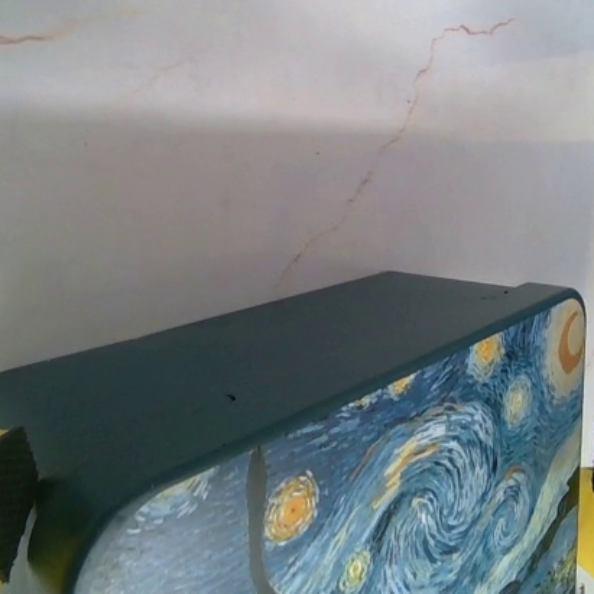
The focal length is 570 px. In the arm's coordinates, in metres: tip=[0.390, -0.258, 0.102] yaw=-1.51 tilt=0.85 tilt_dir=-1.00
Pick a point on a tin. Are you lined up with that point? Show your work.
Tin: pixel (272, 392)
Where the gripper would land if it went straight down: (283, 446)
Error right in the picture ≈ 0.007 m
Error up in the picture ≈ 0.006 m
Picture right, in the arm's axes = (cos(yaw), sin(yaw)) = (cos(-1.51), sin(-1.51)) = (0.061, -0.998)
Picture up, in the arm's axes = (-sin(yaw), cos(yaw)) = (0.998, 0.061)
Move = error right × picture right + error up × picture up = 0.007 × (0.061, -0.998) + 0.006 × (0.998, 0.061) = (0.006, -0.007) m
New position = tip + move = (0.390, -0.258) + (0.006, -0.007) = (0.396, -0.265) m
Length of the move = √(0.006² + (-0.007)²) = 0.009 m
Lined up (within 0.02 m)? 0.009 < 0.02, so yes
